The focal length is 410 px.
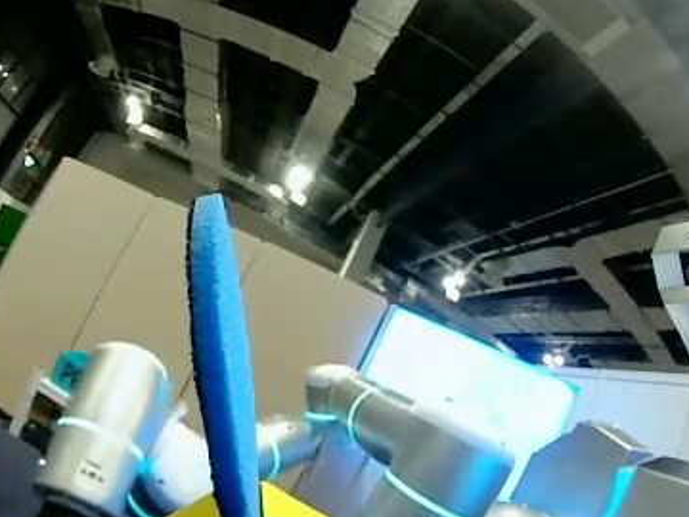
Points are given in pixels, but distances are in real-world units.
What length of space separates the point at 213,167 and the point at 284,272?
565.1 cm

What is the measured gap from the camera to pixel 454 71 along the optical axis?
405.6cm

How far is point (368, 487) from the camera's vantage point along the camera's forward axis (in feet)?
6.69

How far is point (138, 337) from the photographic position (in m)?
2.08

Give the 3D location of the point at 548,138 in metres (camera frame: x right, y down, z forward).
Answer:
(2.417, -1.449, 4.164)

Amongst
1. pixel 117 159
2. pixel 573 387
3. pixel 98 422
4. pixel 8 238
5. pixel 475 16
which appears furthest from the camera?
pixel 117 159

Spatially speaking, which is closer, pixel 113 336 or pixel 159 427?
pixel 159 427

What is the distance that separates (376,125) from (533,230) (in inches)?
106.86

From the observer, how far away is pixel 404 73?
14.300 ft

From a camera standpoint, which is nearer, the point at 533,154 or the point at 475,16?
the point at 475,16

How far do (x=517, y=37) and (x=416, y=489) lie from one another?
13.831ft

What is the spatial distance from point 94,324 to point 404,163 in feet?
15.53

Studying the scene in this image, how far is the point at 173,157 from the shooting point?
7213mm

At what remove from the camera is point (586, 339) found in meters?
6.61

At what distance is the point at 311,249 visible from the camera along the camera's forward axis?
7.59 m

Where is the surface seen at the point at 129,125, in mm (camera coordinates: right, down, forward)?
(-3980, -2776, 6816)

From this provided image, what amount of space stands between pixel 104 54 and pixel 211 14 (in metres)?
2.66

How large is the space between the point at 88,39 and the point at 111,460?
7027mm

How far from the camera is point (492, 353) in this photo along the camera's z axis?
1.85 metres

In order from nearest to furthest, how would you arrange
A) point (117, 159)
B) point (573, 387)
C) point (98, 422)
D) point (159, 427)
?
point (98, 422) < point (159, 427) < point (573, 387) < point (117, 159)

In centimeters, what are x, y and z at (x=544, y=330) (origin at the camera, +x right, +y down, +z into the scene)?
(383.0, 114.8, 690.9)

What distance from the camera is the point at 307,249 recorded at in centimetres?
758.8

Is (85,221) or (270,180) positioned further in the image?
(270,180)
